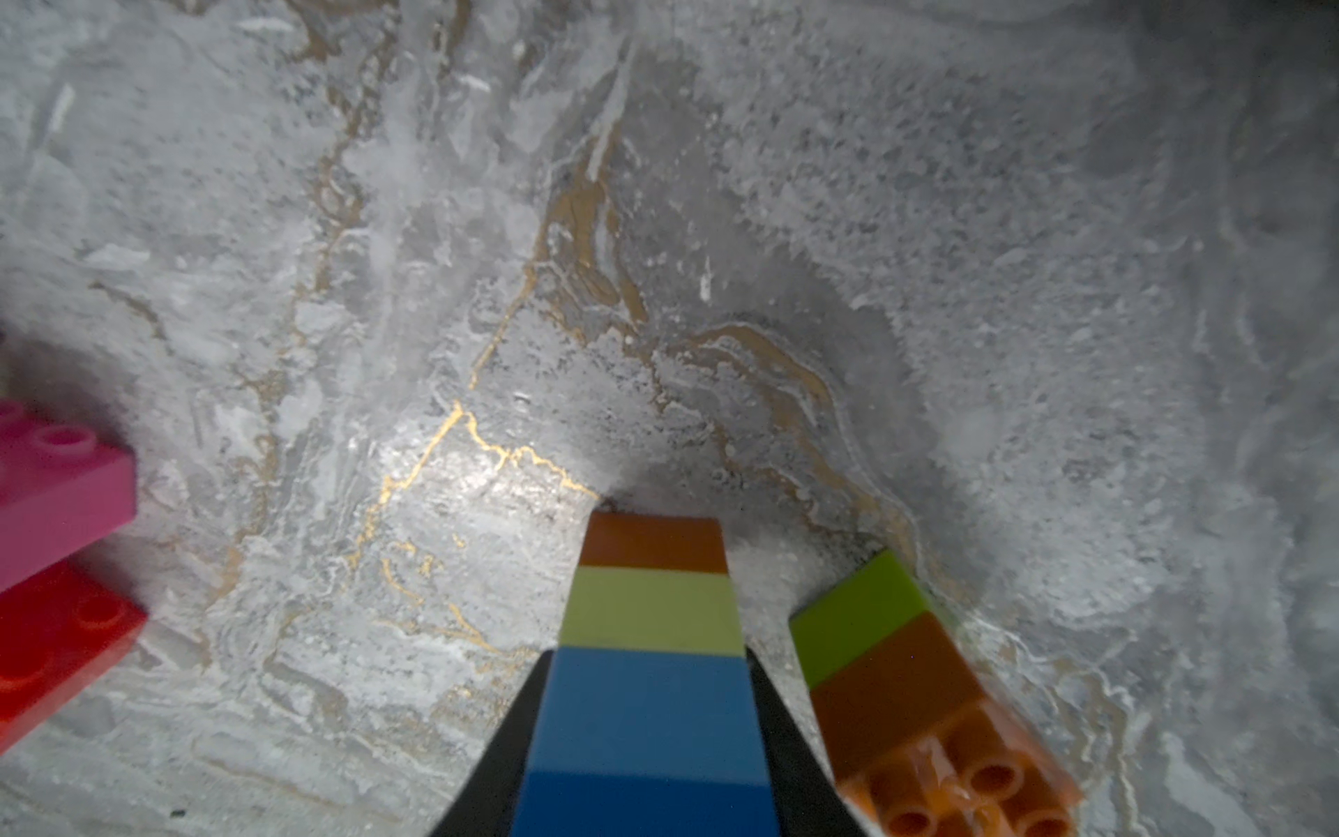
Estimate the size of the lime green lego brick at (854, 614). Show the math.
Real size ≈ 2.8 cm
Opposite edges: (797, 655), (909, 576)
Size in the image = √((909 − 797)² + (655 − 576)²) = 137 px
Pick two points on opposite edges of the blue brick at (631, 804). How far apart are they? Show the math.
Real size ≈ 3.0 cm
Opposite edges: (517, 804), (773, 804)
Size in the image = 773 − 517 = 256 px
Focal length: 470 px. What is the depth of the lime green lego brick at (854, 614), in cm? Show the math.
Depth = focal length × real size / size in the image = 470 × 2.8 / 137 = 9.6 cm
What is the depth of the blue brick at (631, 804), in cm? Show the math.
Depth = focal length × real size / size in the image = 470 × 3.0 / 256 = 5.5 cm
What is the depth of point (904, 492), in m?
0.09
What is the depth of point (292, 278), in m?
0.08
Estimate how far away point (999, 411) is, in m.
0.09
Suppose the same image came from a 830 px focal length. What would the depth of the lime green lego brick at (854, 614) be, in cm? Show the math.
Depth = focal length × real size / size in the image = 830 × 2.8 / 137 = 17.0 cm
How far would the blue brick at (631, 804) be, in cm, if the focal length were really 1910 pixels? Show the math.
Depth = focal length × real size / size in the image = 1910 × 3.0 / 256 = 22.4 cm
